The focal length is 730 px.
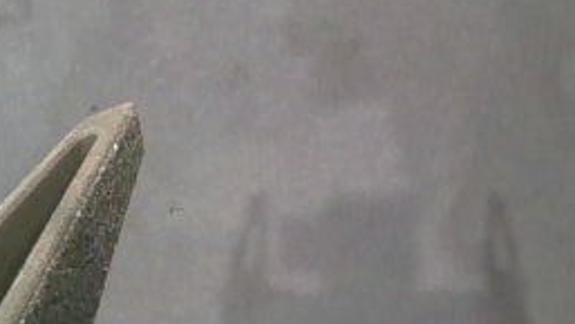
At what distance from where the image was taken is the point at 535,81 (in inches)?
12.55

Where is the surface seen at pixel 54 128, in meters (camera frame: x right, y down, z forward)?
(-0.103, -0.015, 0.335)

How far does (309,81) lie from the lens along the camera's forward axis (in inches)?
12.86

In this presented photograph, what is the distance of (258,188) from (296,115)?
0.037 meters

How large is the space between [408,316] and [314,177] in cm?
7.5

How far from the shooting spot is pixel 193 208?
0.329 m

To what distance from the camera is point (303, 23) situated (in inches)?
12.90

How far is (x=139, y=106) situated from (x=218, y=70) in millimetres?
38

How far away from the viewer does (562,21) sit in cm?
31.8

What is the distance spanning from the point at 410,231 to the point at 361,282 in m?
0.032

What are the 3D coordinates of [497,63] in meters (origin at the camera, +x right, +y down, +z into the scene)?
(0.095, -0.044, 0.320)

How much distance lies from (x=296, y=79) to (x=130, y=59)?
0.245ft

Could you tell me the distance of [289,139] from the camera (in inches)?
12.86

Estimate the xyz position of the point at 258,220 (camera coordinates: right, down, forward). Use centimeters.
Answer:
(-1.2, 2.6, 32.7)

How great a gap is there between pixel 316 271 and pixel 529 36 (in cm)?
14.3

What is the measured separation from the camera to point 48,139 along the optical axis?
0.335 metres

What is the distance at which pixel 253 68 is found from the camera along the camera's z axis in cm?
32.9

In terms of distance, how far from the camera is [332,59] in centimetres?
32.6
